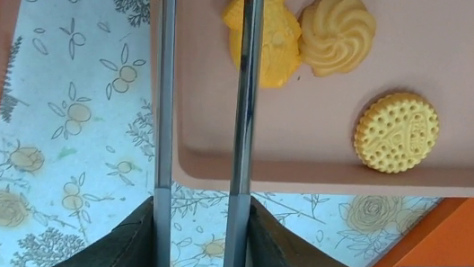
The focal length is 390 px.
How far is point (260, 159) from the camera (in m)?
0.231
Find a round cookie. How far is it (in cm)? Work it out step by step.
Location: (397, 129)
Edges: (367, 166), (426, 100)
Size in the image = √((426 − 367)² + (166 − 100)²) = 89 px
True size ≈ 4.8 cm
Depth = focal length × true size ÷ size in the image = 390 × 4.8 ÷ 89 = 21.0 cm
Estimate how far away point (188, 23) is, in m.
0.194
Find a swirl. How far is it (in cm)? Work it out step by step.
Location: (338, 25)
Edges: (303, 32), (371, 38)
Size in the image = √((371 − 303)² + (38 − 32)²) = 68 px
True size ≈ 3.6 cm
Depth = focal length × true size ÷ size in the image = 390 × 3.6 ÷ 68 = 20.6 cm
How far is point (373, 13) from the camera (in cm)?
20.2
